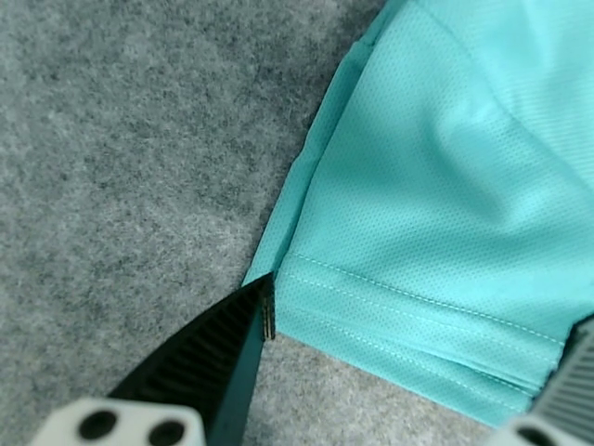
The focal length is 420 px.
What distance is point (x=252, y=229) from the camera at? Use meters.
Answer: 0.142 m.
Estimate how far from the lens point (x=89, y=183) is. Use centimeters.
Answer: 13.7 cm.
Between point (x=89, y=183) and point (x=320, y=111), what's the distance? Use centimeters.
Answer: 7.8 cm.
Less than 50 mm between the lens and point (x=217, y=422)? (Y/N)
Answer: N.
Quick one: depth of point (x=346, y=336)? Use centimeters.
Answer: 14.3 cm.
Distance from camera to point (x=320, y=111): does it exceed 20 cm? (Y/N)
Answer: N.
